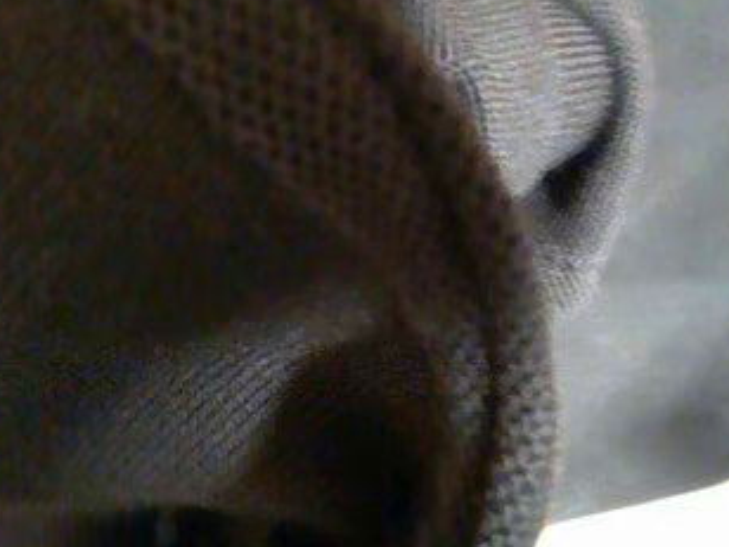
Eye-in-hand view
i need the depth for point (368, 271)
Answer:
2.5 inches
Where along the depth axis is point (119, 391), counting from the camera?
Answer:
2.8 inches
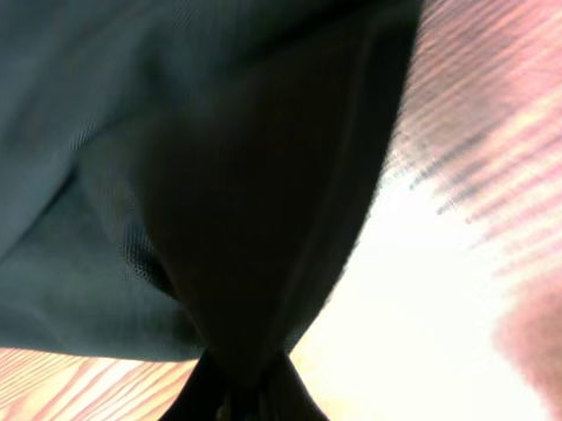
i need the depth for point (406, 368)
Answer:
7.8 inches
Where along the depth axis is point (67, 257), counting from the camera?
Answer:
6.9 inches
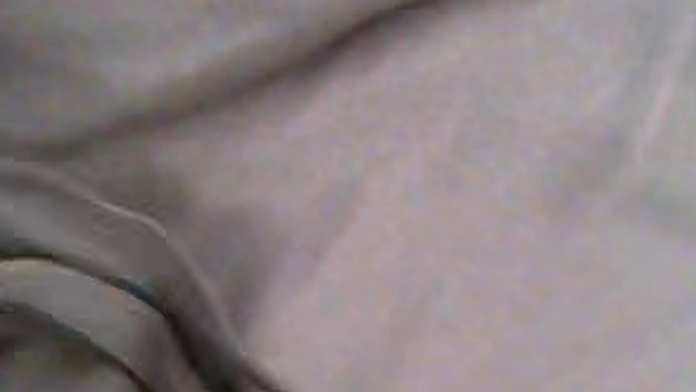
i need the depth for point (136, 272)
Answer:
6.5 inches
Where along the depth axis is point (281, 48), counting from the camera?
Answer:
6.8 inches
